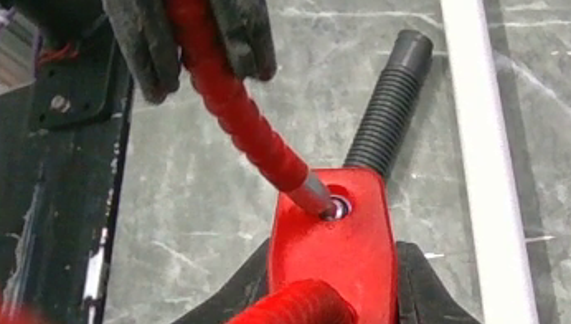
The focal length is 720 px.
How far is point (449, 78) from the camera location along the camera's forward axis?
16.58 inches

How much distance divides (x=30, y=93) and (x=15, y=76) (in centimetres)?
3.5

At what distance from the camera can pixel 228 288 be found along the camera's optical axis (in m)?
0.116

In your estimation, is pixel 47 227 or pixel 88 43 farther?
pixel 88 43

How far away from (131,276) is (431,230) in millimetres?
196

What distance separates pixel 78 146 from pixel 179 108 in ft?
0.270

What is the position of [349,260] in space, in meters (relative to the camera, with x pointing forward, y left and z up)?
(0.110, -0.010, -0.015)

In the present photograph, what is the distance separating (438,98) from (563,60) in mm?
75

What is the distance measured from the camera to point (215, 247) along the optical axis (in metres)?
0.445

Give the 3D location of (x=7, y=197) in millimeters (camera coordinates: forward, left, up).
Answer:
(541, 198, -26)

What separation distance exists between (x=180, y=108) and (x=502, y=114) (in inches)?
8.94

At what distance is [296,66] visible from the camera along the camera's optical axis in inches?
18.93

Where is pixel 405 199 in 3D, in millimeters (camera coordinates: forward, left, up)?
(399, -68, -21)

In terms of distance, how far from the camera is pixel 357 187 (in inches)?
4.67

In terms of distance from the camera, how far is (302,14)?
0.499m

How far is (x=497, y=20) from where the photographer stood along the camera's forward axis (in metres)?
0.425

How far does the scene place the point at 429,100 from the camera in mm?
421

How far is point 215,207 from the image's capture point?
18.04 inches

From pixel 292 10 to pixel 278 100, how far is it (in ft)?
0.238
